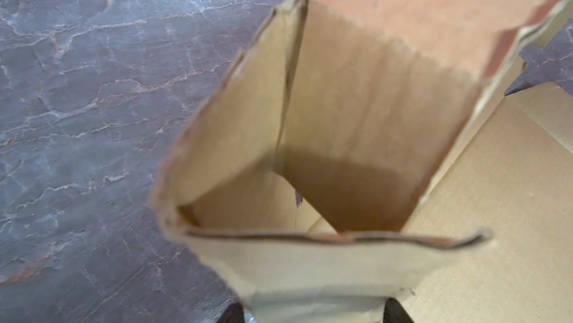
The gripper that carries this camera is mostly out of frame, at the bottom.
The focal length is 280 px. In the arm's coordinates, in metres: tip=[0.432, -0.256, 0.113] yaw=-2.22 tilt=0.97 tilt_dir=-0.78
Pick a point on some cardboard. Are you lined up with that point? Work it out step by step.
Cardboard: at (345, 111)
Spot straight below the gripper: (285, 315)
Error right in the image ≈ -0.001 m
Error up in the image ≈ 0.042 m
Image right, in the arm's axes = (cos(yaw), sin(yaw)) = (cos(-2.22), sin(-2.22)) = (-0.605, -0.797)
Image up, in the arm's axes = (-sin(yaw), cos(yaw)) = (0.797, -0.605)
Move = error right × image right + error up × image up = -0.001 × (-0.605, -0.797) + 0.042 × (0.797, -0.605) = (0.034, -0.025) m
New position = tip + move = (0.432, -0.256) + (0.034, -0.025) = (0.466, -0.281) m
Length of the move = √(0.034² + (-0.025)²) = 0.042 m
Lined up (within 0.02 m)? 0.042 ≥ 0.02, so no
